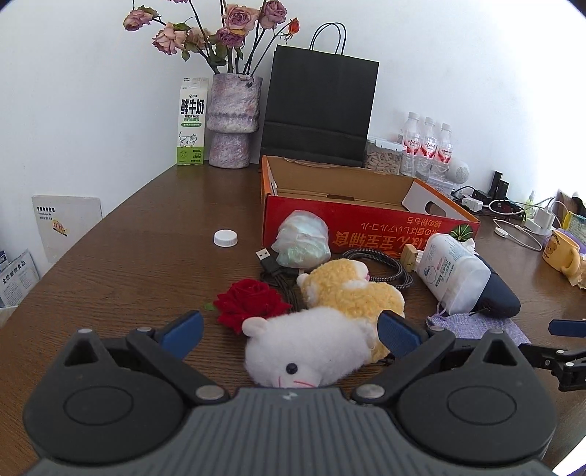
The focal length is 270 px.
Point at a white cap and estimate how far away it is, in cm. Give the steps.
Location: (224, 238)
Endpoints: (213, 238), (237, 238)
Size in the image = 237 - 213 = 24 px
Physical size ≈ 3.0 cm
Depth = focal length × physical size / size in the image = 270 × 3.0 / 24 = 33.8 cm
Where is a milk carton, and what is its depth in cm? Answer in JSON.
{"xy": [194, 88], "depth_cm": 57.0}
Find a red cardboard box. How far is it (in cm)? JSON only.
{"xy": [367, 209], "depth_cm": 31.8}
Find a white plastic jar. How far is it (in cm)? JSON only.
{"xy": [456, 276], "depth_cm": 24.9}
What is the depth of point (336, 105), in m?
0.589
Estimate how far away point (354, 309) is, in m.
0.174
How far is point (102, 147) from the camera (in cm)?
70.4
